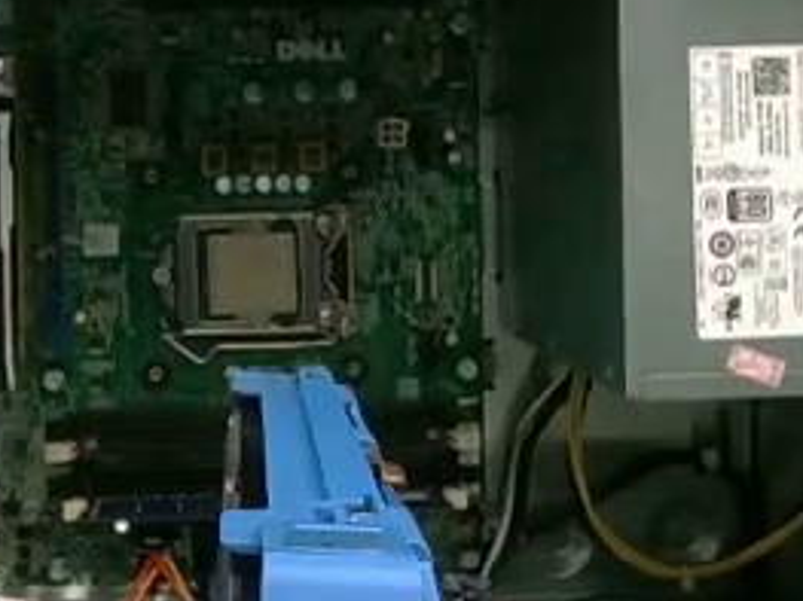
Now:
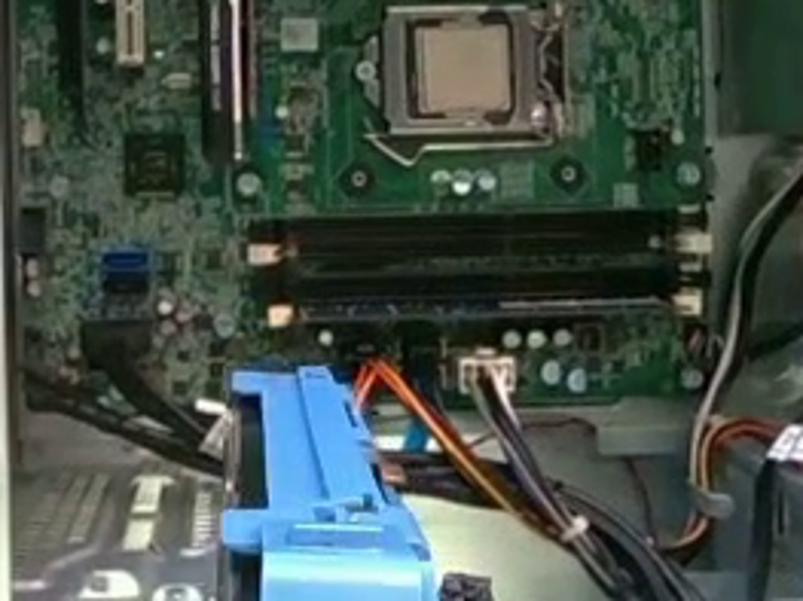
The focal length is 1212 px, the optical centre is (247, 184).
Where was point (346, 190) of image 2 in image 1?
[144, 385]
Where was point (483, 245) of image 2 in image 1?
hidden
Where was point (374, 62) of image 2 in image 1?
[168, 267]
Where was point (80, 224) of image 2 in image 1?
out of view
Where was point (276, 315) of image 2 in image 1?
[70, 510]
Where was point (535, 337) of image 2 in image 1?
hidden
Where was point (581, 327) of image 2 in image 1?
hidden
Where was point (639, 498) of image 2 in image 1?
out of view
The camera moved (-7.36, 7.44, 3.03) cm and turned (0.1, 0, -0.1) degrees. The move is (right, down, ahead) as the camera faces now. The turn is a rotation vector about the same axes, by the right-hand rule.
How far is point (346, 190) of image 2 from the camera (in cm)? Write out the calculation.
Same point in image 1: (144, 385)
Lens distortion: small
Corrected for the turn = (144, 385) rotated by (-0.1, 0, 0.1) degrees = (144, 387)
Disparity in x = 144 - 346 = -202 px
Pixels from centre = 144 - 247 = -103 px
Depth = (focal length × move right - pixels from centre × move ahead) / disparity = (1212 × (-7.36) - (-103) × 3.03) / (-202) = (-8920.32 - (-312.09)) / (-202) = -8608.23 / (-202) = 42.6 cm
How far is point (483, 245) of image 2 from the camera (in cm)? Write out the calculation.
Same point in image 1: hidden, so can't triangulate
Depth by eye ≈ 42.2 cm
